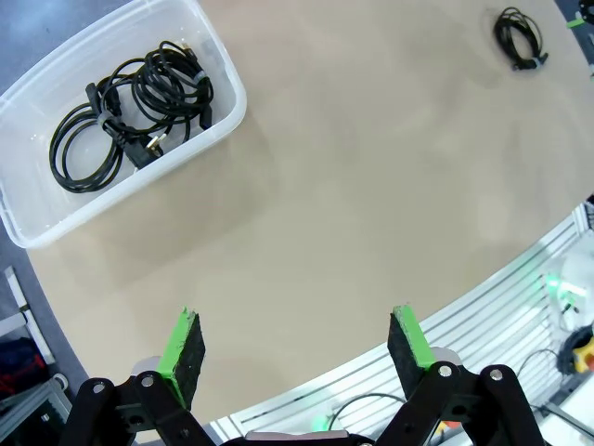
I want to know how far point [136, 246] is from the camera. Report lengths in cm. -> 42.7 centimeters
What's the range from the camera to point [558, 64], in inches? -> 19.5 inches
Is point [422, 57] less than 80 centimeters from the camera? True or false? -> true
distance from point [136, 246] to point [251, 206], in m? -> 0.169 meters
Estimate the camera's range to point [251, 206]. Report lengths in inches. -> 17.4 inches
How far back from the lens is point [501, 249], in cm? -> 48.6 centimeters
